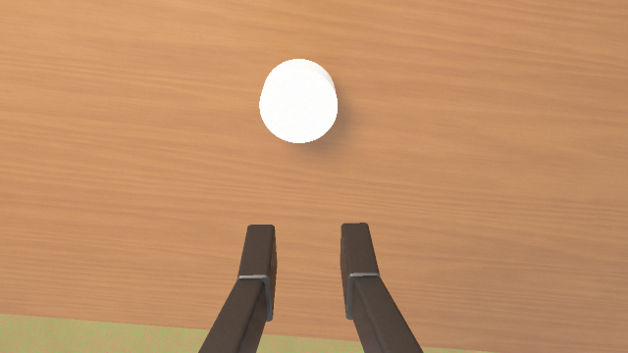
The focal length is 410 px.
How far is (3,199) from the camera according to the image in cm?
32.0

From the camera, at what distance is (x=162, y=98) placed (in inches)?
11.12

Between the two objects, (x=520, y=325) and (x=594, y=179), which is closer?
(x=594, y=179)

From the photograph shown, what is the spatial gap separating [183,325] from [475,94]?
0.331 m

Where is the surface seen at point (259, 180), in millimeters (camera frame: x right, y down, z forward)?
(-42, 3, 316)

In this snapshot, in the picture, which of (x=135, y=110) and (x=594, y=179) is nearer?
(x=135, y=110)

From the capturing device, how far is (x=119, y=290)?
0.370 m

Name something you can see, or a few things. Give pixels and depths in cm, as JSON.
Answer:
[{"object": "cap", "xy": [298, 101], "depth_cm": 26.0}]

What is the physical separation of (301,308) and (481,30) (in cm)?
27.8

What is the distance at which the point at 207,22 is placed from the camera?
25.8 centimetres

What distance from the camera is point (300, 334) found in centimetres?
40.3

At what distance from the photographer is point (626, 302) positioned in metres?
0.388

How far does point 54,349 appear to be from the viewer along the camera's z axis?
150.9 cm

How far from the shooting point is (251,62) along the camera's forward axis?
271mm

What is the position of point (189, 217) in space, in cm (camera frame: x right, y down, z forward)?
(-10.1, 3.3, 33.2)

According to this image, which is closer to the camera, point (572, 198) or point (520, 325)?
point (572, 198)

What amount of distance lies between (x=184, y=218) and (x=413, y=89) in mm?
204

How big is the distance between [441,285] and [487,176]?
0.116 metres
